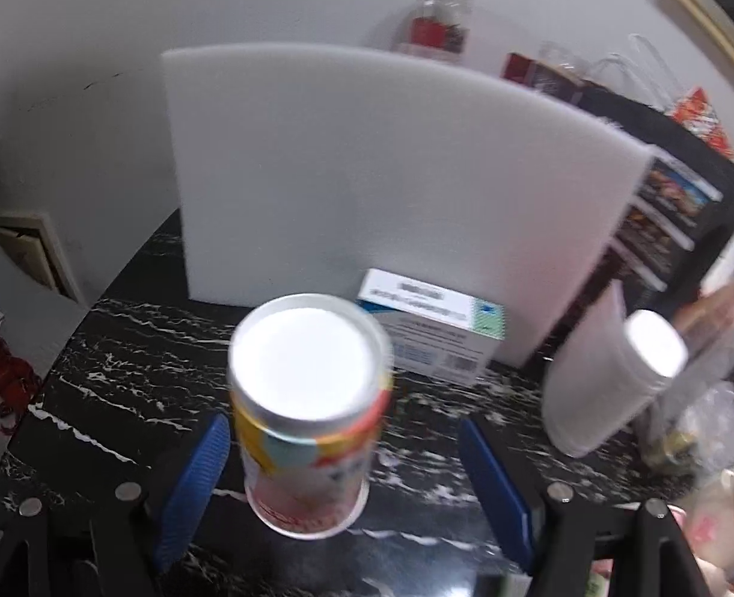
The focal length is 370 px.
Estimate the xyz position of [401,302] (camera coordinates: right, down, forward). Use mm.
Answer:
(27, 3, 293)

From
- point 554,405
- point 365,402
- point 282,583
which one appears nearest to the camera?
point 365,402

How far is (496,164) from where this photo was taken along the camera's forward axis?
22.5cm

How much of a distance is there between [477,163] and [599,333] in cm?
16.8

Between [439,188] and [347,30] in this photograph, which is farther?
[347,30]

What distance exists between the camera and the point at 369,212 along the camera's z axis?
0.28 metres

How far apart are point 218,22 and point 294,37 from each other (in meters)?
0.11

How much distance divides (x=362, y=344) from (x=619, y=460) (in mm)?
334

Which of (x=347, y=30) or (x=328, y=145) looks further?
(x=347, y=30)

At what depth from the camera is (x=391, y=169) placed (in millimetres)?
247

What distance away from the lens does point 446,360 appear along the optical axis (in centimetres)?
31.2

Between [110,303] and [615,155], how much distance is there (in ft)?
1.57

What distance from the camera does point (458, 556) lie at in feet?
0.71

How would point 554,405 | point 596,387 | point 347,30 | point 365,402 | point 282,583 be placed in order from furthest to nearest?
point 347,30, point 554,405, point 596,387, point 282,583, point 365,402

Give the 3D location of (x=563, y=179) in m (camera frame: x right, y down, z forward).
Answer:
(0.133, -0.081, 0.215)

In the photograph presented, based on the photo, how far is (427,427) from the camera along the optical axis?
29.6cm

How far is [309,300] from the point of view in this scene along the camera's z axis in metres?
0.15

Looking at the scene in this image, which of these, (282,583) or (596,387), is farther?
(596,387)

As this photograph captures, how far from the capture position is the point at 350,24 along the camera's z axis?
35.4 centimetres

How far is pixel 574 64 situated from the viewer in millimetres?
293

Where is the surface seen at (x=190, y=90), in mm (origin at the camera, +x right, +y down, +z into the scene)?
(-126, -154, 217)

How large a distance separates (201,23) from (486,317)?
1.636 ft

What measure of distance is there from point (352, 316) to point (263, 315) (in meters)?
0.04
